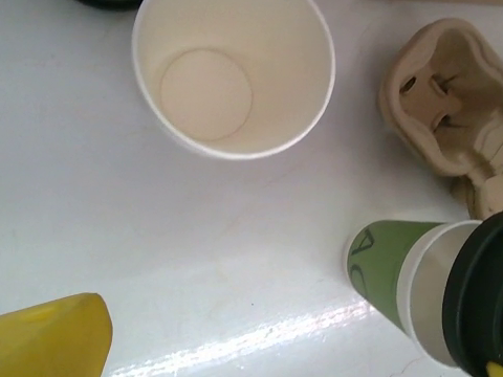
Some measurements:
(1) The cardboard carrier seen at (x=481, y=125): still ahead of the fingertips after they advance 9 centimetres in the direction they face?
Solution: Yes.
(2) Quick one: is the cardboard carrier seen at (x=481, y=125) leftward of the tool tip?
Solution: No.
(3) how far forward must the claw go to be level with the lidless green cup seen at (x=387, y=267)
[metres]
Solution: Roughly 0.137 metres ahead of the tips.
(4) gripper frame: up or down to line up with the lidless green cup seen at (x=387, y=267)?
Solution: Move down.
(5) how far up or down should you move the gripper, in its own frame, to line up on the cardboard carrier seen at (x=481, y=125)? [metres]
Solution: It's 0.043 metres down in the gripper's frame.
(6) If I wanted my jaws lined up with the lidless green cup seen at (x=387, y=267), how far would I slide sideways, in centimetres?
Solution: Around 4.7 centimetres to the right.
